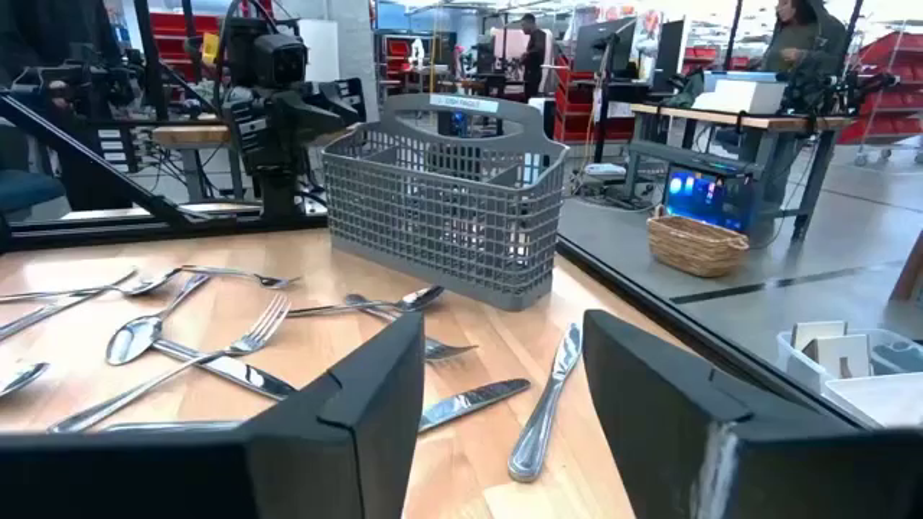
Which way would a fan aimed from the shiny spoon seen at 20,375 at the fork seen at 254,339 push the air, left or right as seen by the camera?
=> Right.
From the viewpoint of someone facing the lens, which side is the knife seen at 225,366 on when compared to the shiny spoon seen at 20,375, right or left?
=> Left.
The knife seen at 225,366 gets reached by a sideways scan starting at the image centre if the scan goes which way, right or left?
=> Left.
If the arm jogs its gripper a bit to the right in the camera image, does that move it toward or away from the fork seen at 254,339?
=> Away from.
